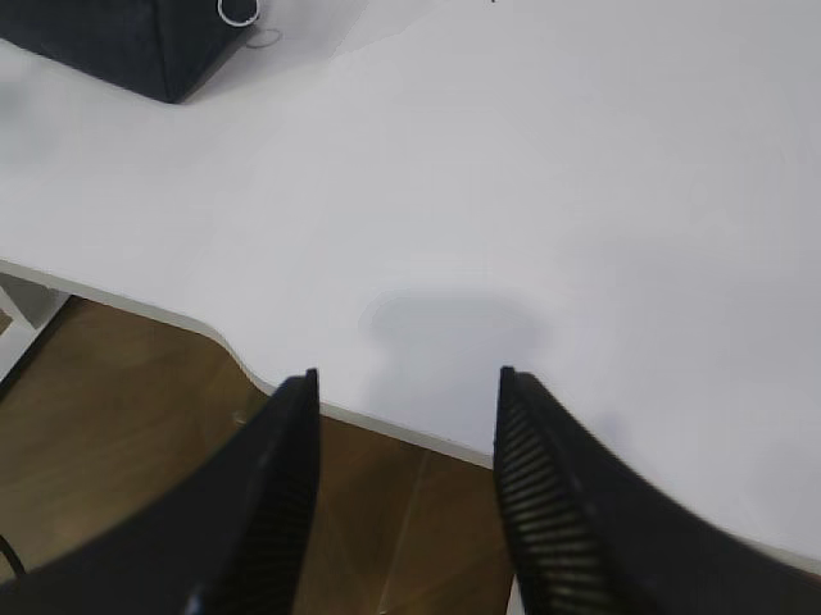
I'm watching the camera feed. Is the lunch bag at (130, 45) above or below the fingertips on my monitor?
above
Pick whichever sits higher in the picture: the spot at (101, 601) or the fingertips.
the fingertips
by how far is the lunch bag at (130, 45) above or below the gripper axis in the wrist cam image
4.2 cm up
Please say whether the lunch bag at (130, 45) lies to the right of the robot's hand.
no
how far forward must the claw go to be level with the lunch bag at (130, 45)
~37.2 cm
